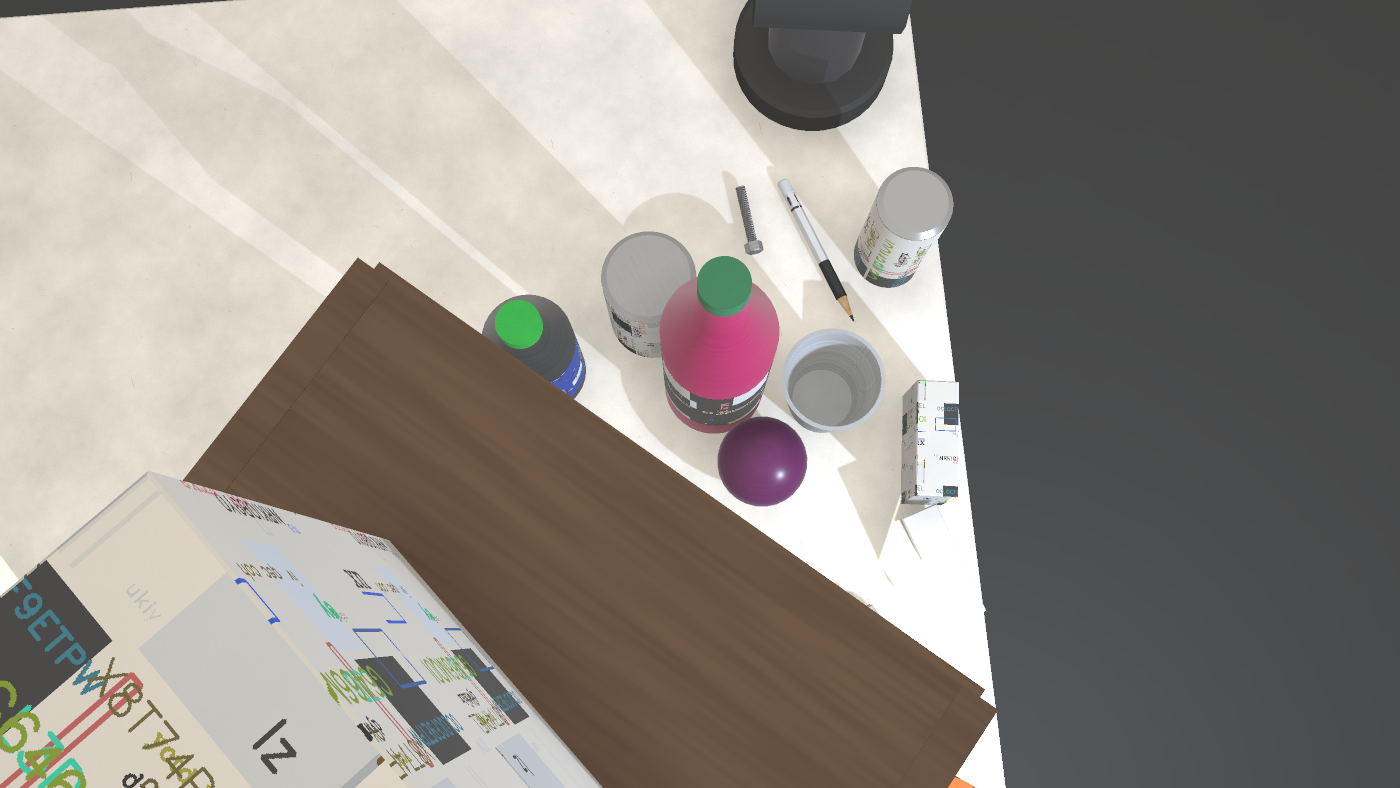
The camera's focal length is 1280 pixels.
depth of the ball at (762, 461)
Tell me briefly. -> Around 36.0 inches.
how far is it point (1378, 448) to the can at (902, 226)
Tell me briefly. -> Best guess: 48.6 inches.
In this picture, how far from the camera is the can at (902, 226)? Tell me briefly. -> The can at (902, 226) sits about 34.5 inches away.
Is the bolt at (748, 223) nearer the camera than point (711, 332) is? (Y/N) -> N.
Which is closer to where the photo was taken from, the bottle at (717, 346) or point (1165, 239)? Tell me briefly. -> It looks like the bottle at (717, 346) is nearer.
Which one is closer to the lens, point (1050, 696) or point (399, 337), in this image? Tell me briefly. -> Point (399, 337) is nearer.
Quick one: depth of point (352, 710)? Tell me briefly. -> 10.3 inches or so.
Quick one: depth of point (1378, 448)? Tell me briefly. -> It's 70.4 inches away.
